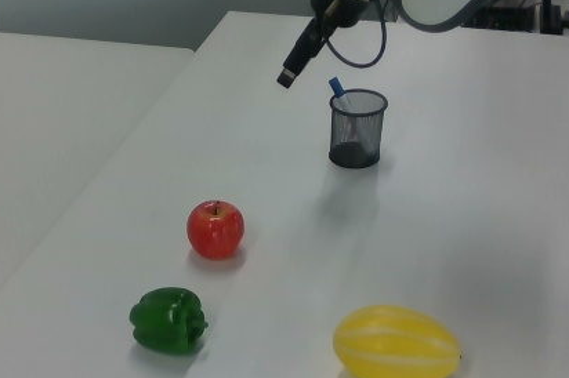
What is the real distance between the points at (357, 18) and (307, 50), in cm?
7.7
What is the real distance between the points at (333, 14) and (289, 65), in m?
0.089
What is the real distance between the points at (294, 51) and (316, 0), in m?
0.072
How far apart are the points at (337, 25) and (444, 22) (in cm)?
19.3
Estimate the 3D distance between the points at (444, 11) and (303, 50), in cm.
22.8
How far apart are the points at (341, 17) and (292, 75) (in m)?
0.109
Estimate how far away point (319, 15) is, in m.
1.123
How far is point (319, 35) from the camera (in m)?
1.136
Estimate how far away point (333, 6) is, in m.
1.102
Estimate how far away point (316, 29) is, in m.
1.135
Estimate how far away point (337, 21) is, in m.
1.118
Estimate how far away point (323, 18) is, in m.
1.121
